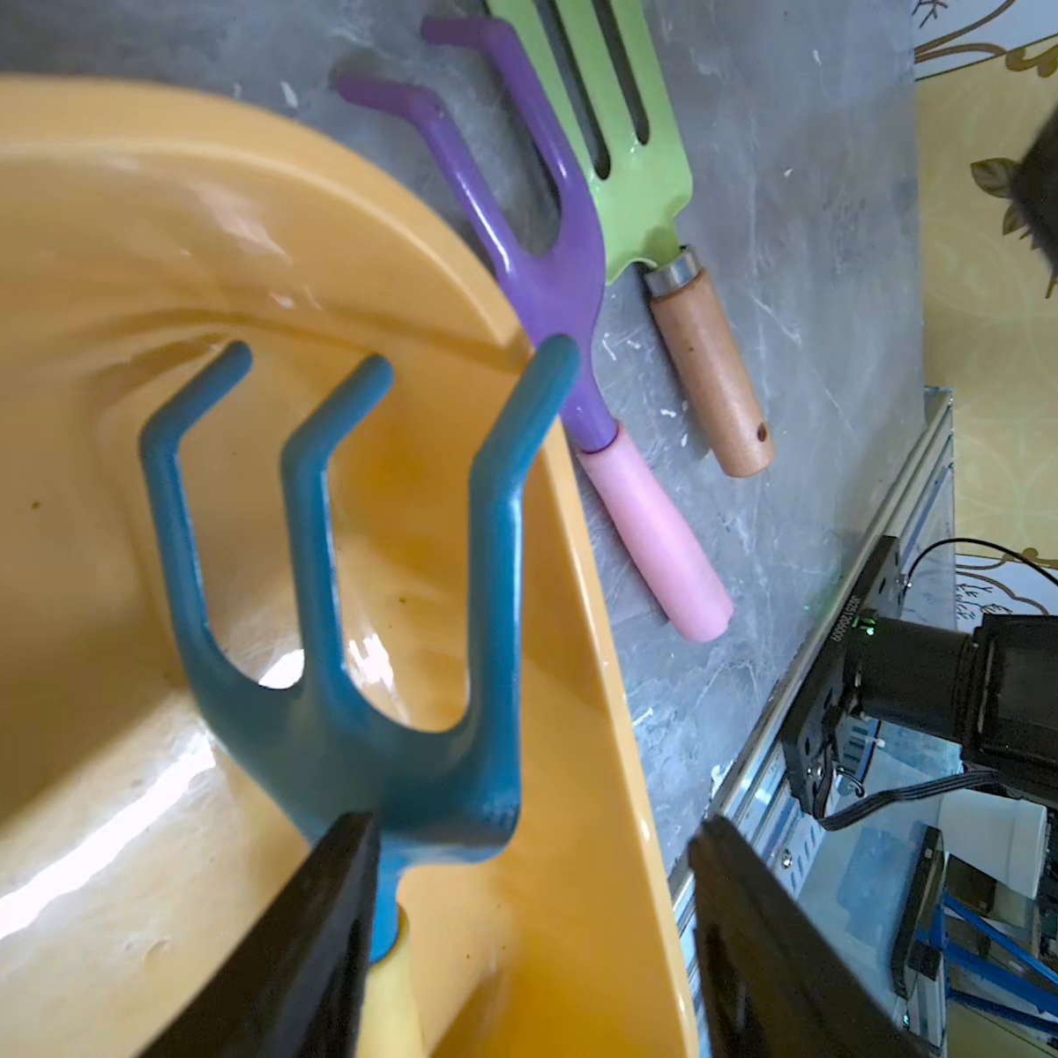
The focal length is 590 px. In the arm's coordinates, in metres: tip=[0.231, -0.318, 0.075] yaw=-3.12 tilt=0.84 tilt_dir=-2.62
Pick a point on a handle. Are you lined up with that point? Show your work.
Handle: pixel (669, 556)
Spot straight below the gripper: (328, 715)
Gap right in the image ≈ 0.124 m
Gap up in the image ≈ 0.023 m
Image right, in the arm's axes = (cos(yaw), sin(yaw)) = (cos(-3.12), sin(-3.12)) = (-1.000, -0.022)
Image up, in the arm's axes = (-sin(yaw), cos(yaw)) = (0.022, -1.000)
Move = gap right · image right + gap up · image up = 0.124 · (-1.000, -0.022) + 0.023 · (0.022, -1.000) = (-0.123, -0.026) m
Goal = tip + move = (0.231, -0.318) + (-0.123, -0.026) = (0.108, -0.344) m
Distance to move = √((-0.123)² + (-0.026)²) = 0.126 m
Lined up (within 0.02 m)? 0.126 ≥ 0.02, so no
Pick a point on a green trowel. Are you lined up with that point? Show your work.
Green trowel: pixel (639, 174)
Spot straight below the gripper: (328, 715)
Gap right in the image ≈ 0.118 m
Gap up in the image ≈ 0.149 m
Image right, in the arm's axes = (cos(yaw), sin(yaw)) = (cos(-3.12), sin(-3.12)) = (-1.000, -0.022)
Image up, in the arm's axes = (-sin(yaw), cos(yaw)) = (0.022, -1.000)
Move = gap right · image right + gap up · image up = 0.118 · (-1.000, -0.022) + 0.149 · (0.022, -1.000) = (-0.115, -0.152) m
Goal = tip + move = (0.231, -0.318) + (-0.115, -0.152) = (0.116, -0.470) m
Distance to move = √((-0.115)² + (-0.152)²) = 0.191 m
Lined up (within 0.02 m)? 0.191 ≥ 0.02, so no
